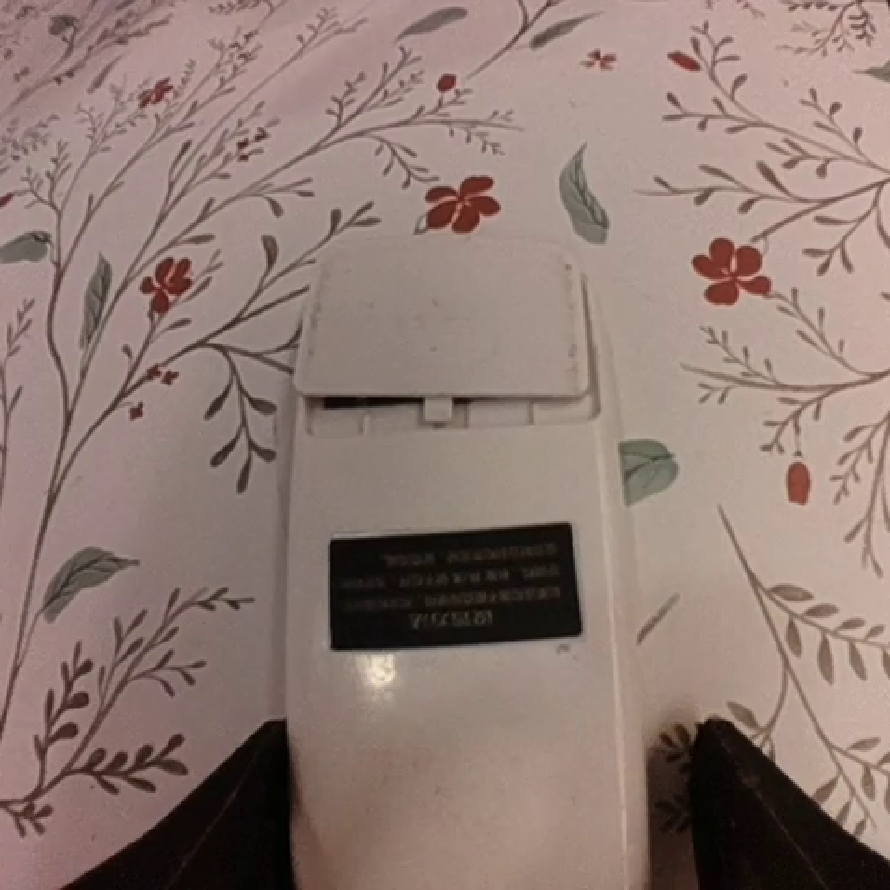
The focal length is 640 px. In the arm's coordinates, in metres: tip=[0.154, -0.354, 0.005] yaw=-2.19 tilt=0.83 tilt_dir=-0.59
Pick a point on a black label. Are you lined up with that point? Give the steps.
Black label: pixel (473, 587)
Going straight down, the gripper lands at: (497, 755)
Gap right in the picture ≈ -0.003 m
Gap up in the picture ≈ 0.026 m
Picture right, in the arm's axes = (cos(yaw), sin(yaw)) = (cos(-2.19), sin(-2.19)) = (-0.580, -0.814)
Picture up, in the arm's axes = (-sin(yaw), cos(yaw)) = (0.814, -0.580)
Move = gap right × picture right + gap up × picture up = -0.003 × (-0.580, -0.814) + 0.026 × (0.814, -0.580) = (0.023, -0.013) m
New position = tip + move = (0.154, -0.354) + (0.023, -0.013) = (0.177, -0.367) m
Length of the move = √(0.023² + (-0.013)²) = 0.026 m
Lined up (within 0.02 m)? 0.026 ≥ 0.02, so no
